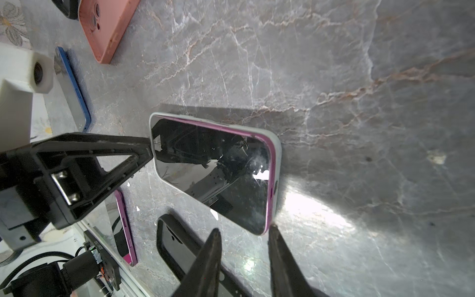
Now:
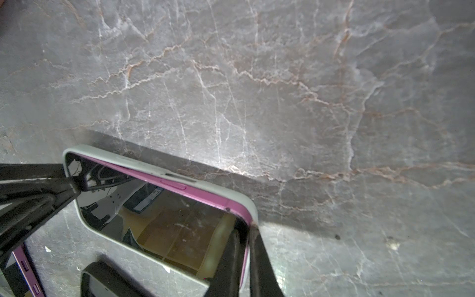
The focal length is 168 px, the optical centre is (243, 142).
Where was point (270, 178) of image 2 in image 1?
[295, 110]
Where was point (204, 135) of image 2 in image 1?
[240, 84]
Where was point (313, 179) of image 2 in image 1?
[335, 100]
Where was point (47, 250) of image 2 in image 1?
[137, 209]
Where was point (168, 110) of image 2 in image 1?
[214, 72]
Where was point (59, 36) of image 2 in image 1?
[151, 42]
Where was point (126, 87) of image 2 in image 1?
[187, 63]
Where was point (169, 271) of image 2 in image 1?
[218, 218]
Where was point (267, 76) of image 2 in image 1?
[285, 18]
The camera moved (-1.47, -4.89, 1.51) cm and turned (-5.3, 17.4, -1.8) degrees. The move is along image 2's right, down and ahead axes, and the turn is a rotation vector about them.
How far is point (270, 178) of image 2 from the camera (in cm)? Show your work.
In image 1: (295, 110)
Lens distortion: small
Corrected for the turn = (295, 110) rotated by (5.3, -17.4, 1.8) degrees = (244, 96)
Disparity in y = 96 - 178 = -82 px
Pixels from centre = 96 - 142 = -46 px
Depth = (focal length * move down - pixels from centre * move ahead) / disparity = (168 * (-4.89) - (-46) * 1.51) / (-82) = (-821.52 - (-69.46)) / (-82) = -752.06 / (-82) = 9.2 cm
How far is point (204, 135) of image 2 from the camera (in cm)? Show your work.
In image 1: (240, 84)
Lens distortion: small
Corrected for the turn = (240, 84) rotated by (5.3, -17.4, 1.8) degrees = (188, 61)
Disparity in y = 61 - 135 = -74 px
Pixels from centre = 61 - 142 = -81 px
Depth = (focal length * move down - pixels from centre * move ahead) / disparity = (168 * (-4.89) - (-81) * 1.51) / (-74) = (-821.52 - (-122.31)) / (-74) = -699.21 / (-74) = 9.4 cm
